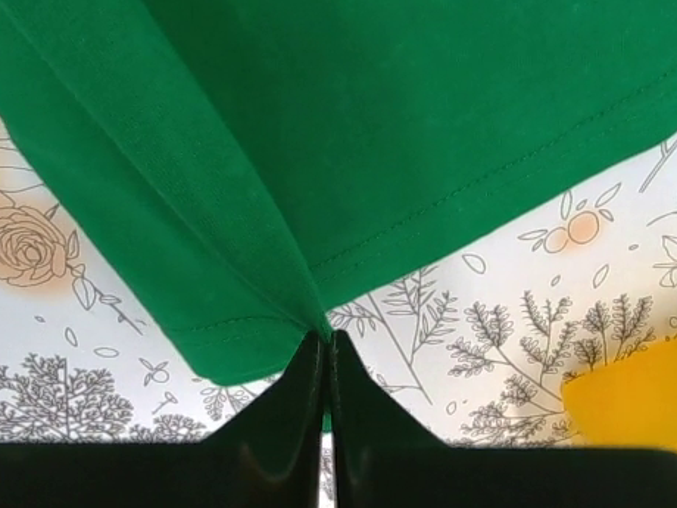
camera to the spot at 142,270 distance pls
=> 167 mm.
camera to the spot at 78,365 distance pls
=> 190 mm.
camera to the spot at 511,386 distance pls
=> 233 mm.
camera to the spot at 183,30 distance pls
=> 140 mm.
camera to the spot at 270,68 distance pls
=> 149 mm.
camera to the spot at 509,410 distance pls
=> 241 mm.
